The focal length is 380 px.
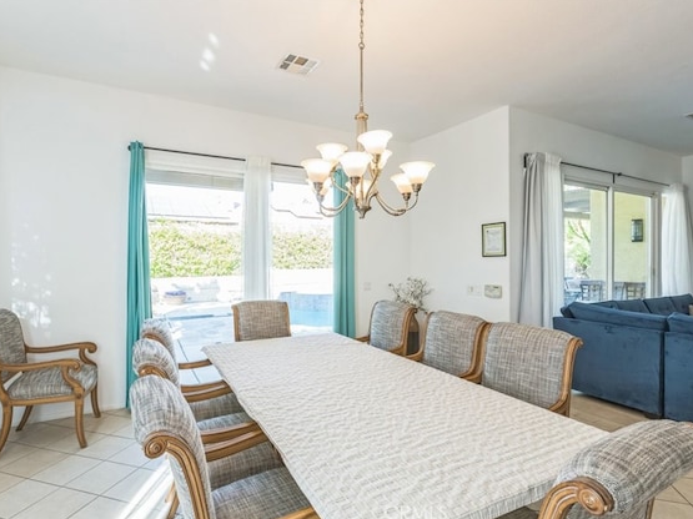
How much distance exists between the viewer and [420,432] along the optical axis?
4.65 feet

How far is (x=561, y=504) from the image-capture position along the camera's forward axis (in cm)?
87

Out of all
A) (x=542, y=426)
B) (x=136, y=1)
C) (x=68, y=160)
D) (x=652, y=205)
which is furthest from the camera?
(x=652, y=205)

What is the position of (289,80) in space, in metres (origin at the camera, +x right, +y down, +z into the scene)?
(-0.49, -1.52, 3.16)

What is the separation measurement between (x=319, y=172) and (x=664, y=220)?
5.90 metres

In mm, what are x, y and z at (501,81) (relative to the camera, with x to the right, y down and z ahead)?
(1316, -1523, 3289)

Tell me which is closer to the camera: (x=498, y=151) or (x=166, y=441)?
(x=166, y=441)

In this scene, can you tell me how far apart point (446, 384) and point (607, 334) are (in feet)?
8.30

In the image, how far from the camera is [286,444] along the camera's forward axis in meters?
1.30

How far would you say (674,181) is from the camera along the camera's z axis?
591 cm

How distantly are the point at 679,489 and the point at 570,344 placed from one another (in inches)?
55.6

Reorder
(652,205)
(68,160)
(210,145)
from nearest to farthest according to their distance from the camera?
(68,160)
(210,145)
(652,205)

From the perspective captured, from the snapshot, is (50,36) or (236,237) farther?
(236,237)

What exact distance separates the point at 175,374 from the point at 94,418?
199 centimetres

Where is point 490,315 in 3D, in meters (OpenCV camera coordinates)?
(1.49, 0.58, 4.03)

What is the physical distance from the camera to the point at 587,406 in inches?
144

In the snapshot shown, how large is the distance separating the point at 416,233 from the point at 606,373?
2.41 metres

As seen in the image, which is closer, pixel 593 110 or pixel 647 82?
pixel 647 82

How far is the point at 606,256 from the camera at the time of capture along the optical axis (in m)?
5.06

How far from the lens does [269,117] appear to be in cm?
398

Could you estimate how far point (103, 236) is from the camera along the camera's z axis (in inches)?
127

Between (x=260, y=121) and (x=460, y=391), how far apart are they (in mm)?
3302

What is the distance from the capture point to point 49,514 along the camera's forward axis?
6.41 feet
